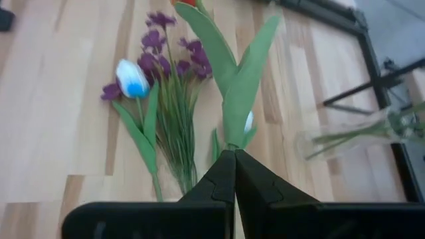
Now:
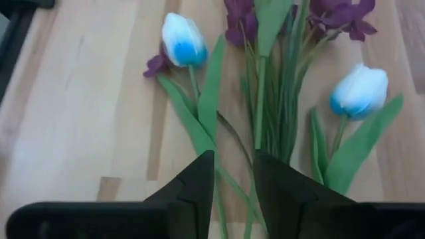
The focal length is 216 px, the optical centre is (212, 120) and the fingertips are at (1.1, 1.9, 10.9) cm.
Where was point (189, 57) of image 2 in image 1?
[137, 92]
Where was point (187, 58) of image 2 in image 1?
[136, 93]
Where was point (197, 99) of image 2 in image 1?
[142, 121]
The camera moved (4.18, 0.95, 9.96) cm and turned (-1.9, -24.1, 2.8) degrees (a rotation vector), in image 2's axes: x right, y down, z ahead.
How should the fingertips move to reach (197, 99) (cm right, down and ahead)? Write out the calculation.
Match in image 1: (142, 121)
Lens distortion: small
Without the rotation = (142, 121) rotated by (1.9, 24.1, -2.8) degrees = (235, 115)
Shift in x = 235 − 197 = 38 px
Pixels from centre = 235 − 212 = 23 px
Depth = (focal length × move right − pixels from centre × move ahead) ÷ shift = (216 × 4.18 − 23 × 9.96) ÷ 38 = (902.88 − 229.08) ÷ 38 = 673.8 ÷ 38 = 17.7 cm
Right of the camera = (x − centre x) × depth ÷ focal length = (197 − 212) × 17.7 ÷ 216 = -1.2 cm
Down from the camera = (y − centre y) × depth ÷ focal length = (99 − 120) × 17.7 ÷ 216 = -1.7 cm
Offset = (right, down, depth) − fingertips = (-1.2, -1.7, 17.7) − (1.1, 1.9, 10.9) = (-2.3, -3.6, 6.8) cm
Between the fingers? no
